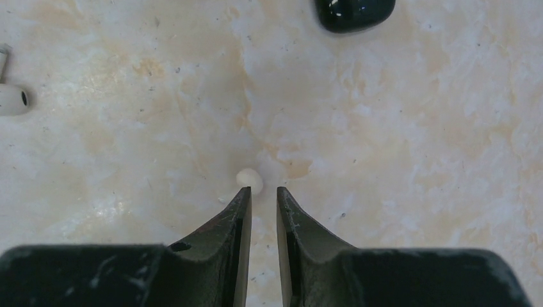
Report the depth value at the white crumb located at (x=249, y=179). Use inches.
approx. 7 in
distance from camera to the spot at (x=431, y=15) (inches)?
approx. 8 in
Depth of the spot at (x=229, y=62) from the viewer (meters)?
approx. 0.17 m
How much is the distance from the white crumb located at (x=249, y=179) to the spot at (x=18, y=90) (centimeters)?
approx. 13 cm
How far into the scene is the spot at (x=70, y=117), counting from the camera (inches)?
approx. 6 in
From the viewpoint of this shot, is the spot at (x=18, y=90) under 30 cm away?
yes
